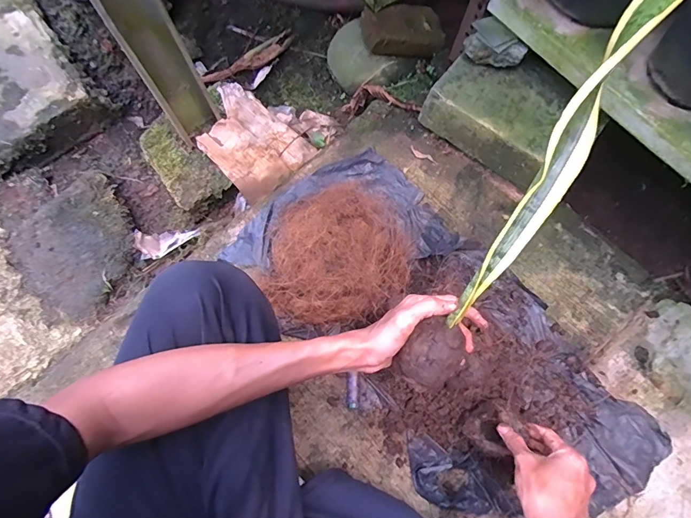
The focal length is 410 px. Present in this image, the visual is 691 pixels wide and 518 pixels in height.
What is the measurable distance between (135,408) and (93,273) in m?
0.438

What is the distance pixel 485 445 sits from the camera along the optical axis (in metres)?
0.537

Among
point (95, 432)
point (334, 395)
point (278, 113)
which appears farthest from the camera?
point (278, 113)

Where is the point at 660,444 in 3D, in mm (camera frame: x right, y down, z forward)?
(449, 264, 588)

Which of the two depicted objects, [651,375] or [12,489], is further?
[651,375]

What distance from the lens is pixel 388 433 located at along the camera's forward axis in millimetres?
583

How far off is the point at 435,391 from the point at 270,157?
48.0 centimetres

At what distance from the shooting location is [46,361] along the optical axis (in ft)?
2.028

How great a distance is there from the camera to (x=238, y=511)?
0.416 metres

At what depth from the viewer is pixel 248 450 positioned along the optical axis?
0.407 metres

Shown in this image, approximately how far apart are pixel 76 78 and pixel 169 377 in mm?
706

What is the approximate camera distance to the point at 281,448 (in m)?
0.439

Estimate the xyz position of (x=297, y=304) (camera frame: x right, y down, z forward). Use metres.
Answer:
(-0.066, 0.063, 0.556)

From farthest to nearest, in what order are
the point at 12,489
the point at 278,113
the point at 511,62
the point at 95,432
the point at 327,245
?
the point at 278,113
the point at 511,62
the point at 327,245
the point at 95,432
the point at 12,489

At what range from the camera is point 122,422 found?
12.99 inches

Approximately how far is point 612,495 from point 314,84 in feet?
2.867

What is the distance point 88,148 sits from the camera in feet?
2.635

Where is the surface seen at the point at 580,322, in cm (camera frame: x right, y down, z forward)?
(36.5, 9.9, 64.1)

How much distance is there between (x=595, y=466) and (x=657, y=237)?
1.597 feet

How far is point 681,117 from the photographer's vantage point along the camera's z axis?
0.581 m

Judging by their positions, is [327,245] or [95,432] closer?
[95,432]

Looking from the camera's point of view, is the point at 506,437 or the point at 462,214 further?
the point at 462,214

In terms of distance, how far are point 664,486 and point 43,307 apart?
3.195ft
